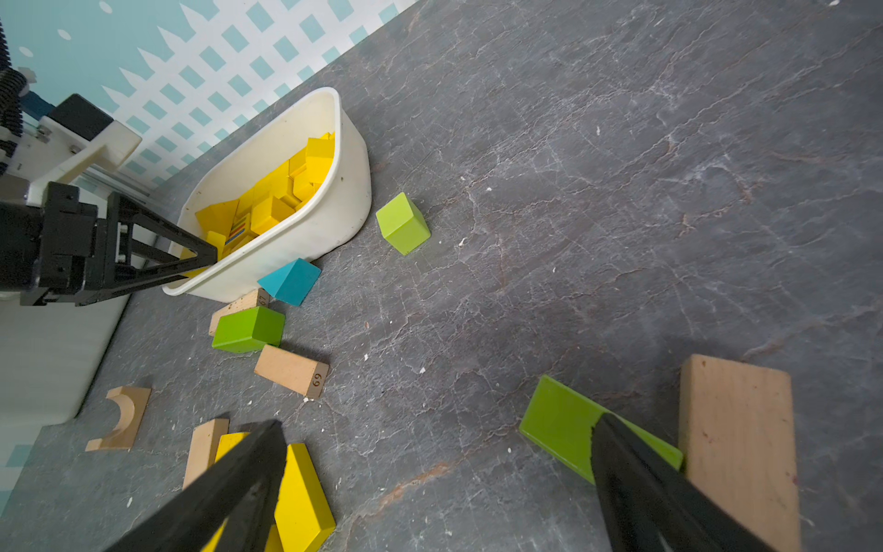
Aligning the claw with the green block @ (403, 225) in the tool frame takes 26 mm left and 8 mm up.
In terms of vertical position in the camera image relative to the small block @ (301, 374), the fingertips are further down.
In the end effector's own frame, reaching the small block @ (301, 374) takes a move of 108 mm left, 96 mm down and 124 mm forward.
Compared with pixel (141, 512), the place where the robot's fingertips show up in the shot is higher.
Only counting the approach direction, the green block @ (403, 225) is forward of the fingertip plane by 167 mm.
